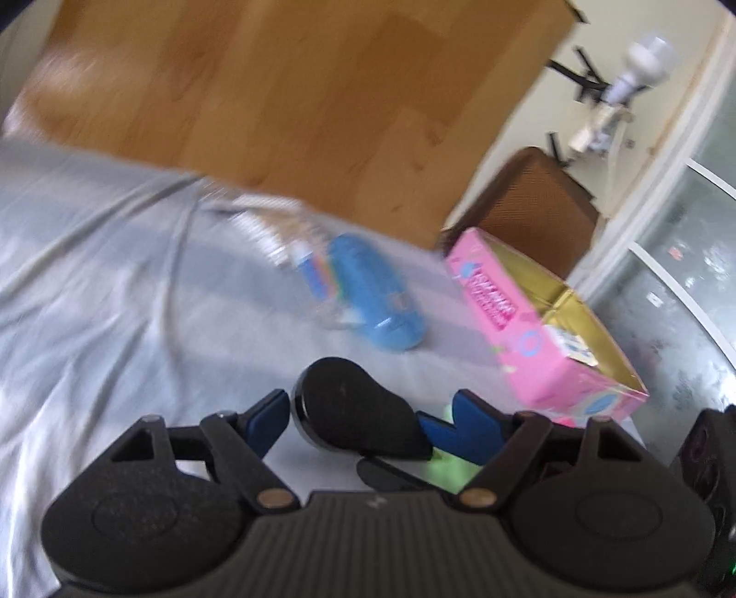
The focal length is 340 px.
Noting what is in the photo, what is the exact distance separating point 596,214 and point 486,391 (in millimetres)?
584

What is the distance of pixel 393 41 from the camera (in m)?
0.350

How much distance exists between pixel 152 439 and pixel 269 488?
4.1 cm

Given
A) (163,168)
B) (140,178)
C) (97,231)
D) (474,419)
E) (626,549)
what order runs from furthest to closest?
1. (163,168)
2. (140,178)
3. (97,231)
4. (474,419)
5. (626,549)

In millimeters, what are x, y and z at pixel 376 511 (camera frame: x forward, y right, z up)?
(56, 0, -36)

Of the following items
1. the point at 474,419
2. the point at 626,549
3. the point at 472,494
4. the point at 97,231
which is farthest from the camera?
the point at 97,231

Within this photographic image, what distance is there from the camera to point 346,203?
1.663 feet

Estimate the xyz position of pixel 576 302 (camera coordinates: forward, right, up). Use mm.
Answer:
(610, 400, 28)

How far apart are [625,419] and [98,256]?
73.0 centimetres

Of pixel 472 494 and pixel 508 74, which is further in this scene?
pixel 508 74

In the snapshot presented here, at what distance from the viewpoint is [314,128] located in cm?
41.8

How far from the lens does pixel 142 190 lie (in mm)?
267

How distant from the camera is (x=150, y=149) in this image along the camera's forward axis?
1.087ft

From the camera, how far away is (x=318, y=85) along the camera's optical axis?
37.7 centimetres

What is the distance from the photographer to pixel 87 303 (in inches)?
6.19

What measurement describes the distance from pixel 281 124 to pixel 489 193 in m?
0.359

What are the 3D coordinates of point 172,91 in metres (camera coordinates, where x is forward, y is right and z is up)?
(0.316, -0.269, 0.294)

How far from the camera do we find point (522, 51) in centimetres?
37.7

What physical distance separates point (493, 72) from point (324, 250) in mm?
390

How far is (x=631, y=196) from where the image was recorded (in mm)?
613

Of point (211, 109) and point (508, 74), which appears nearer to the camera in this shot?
point (211, 109)

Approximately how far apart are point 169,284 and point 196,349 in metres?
0.061

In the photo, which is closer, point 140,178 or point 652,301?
point 140,178
